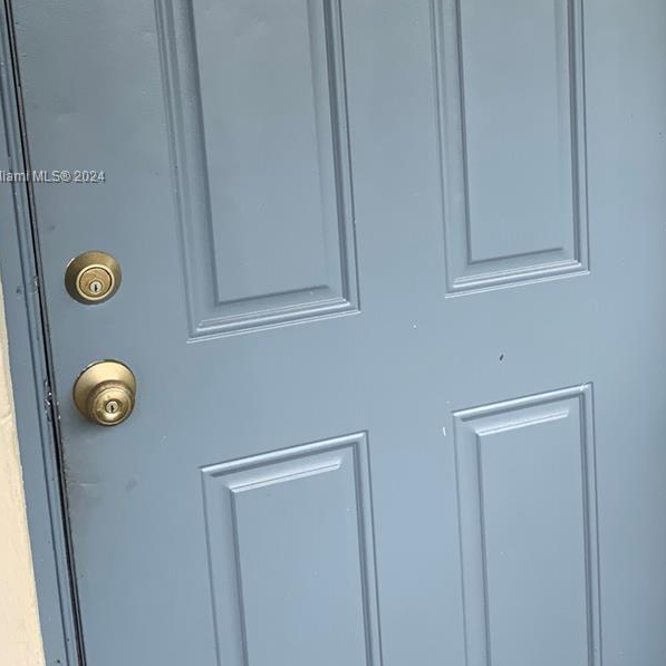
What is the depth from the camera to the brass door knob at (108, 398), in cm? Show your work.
Edges: (105, 360), (105, 427)
Actual size across the view ≈ 8.0 cm
Size in the image = 427 - 360 = 67 px
Focal length ≈ 1120 px
Distance from the camera = focal length · actual size / size in the image = 1120 · 8.0 / 67 = 133.7 cm
